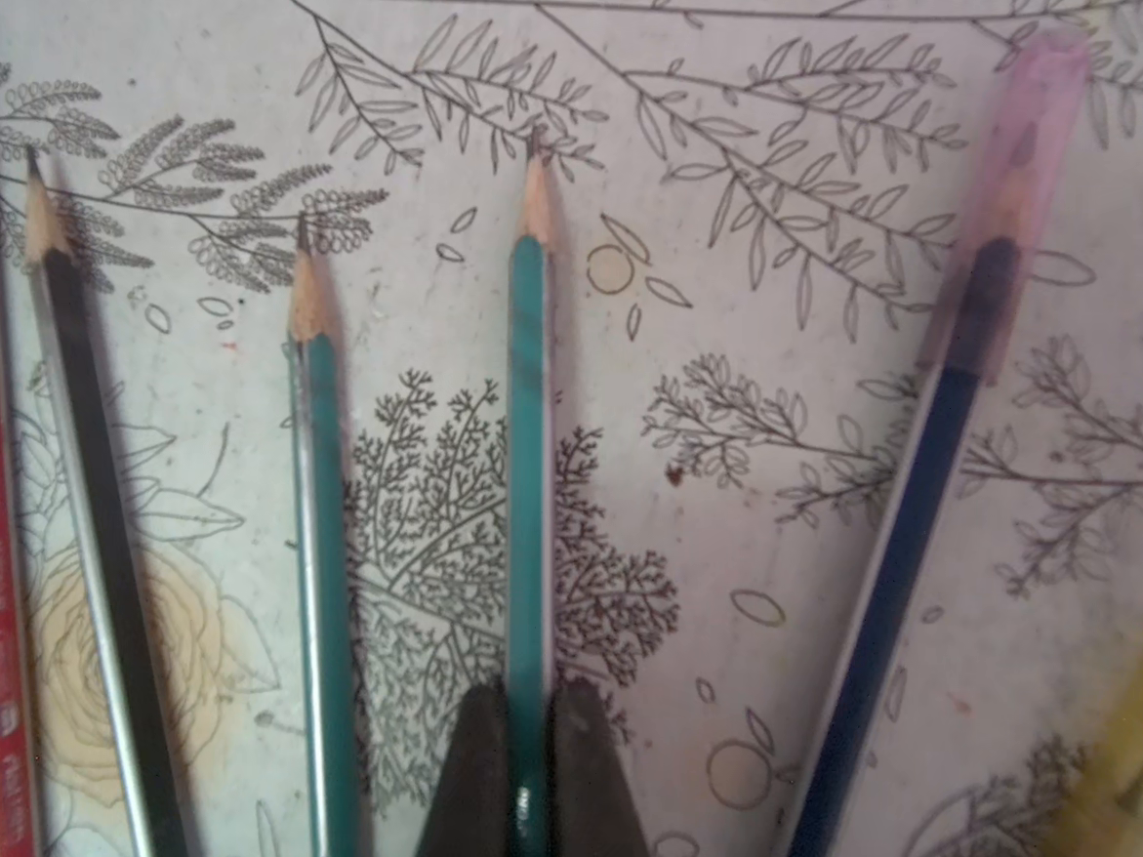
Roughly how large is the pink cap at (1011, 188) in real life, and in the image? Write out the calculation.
Actual span ≈ 5.0 cm
Endpoints: (958, 368), (1059, 29)
Span in the image = √((1059 - 958)² + (368 - 29)²) = 354 px
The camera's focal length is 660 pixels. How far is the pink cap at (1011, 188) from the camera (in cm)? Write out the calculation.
Depth = focal length · actual span / span in the image = 660 · 5.0 / 354 = 9.3 cm
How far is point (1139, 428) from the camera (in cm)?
9.4
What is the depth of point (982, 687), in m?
0.093
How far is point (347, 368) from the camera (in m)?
0.107
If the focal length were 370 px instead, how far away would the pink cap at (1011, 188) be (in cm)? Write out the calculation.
Depth = focal length · actual span / span in the image = 370 · 5.0 / 354 = 5.2 cm
